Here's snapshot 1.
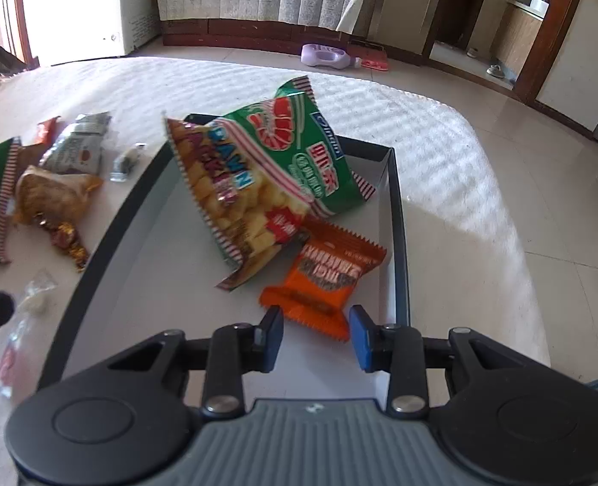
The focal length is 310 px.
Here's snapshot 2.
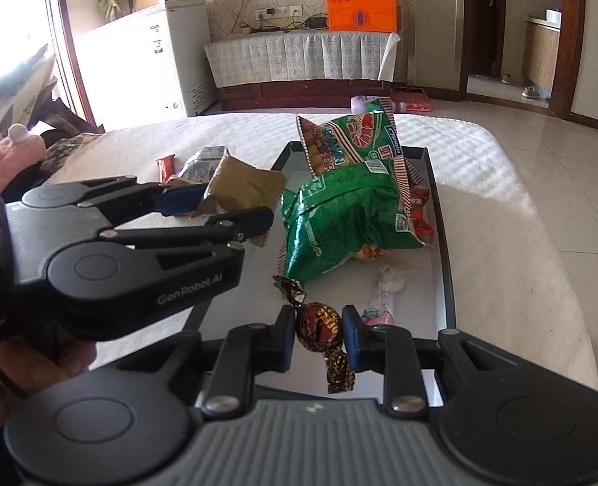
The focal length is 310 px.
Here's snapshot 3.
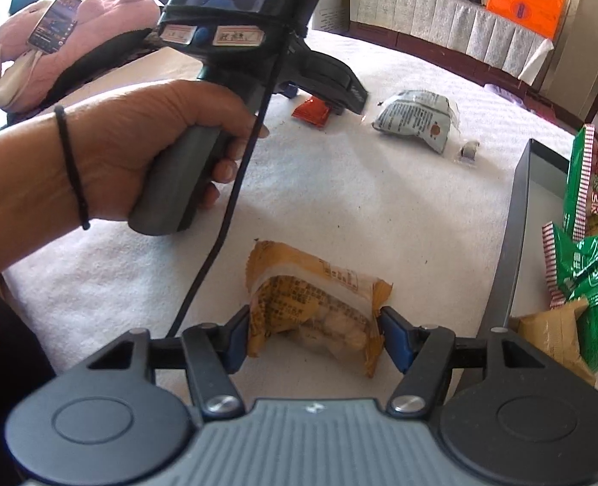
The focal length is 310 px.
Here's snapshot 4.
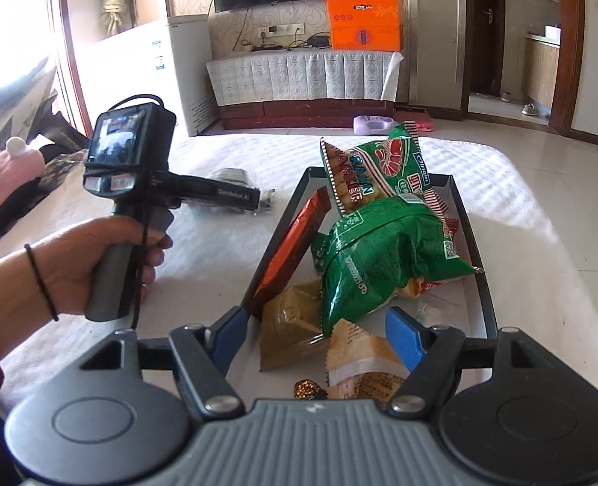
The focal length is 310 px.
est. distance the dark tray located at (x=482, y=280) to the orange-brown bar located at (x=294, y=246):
14.9 cm
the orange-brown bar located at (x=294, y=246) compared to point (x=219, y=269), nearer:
The orange-brown bar located at (x=294, y=246)
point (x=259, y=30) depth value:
189.4 cm
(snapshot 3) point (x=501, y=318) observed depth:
13.5 cm
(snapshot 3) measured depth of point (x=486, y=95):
38.8 cm
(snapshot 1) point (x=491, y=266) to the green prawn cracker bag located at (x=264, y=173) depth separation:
5.1 cm
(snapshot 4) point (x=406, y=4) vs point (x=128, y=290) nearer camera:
Point (x=128, y=290)
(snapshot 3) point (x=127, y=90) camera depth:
12.6 cm
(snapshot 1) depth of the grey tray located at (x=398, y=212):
19.6 cm
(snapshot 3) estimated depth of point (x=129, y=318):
16.6 cm
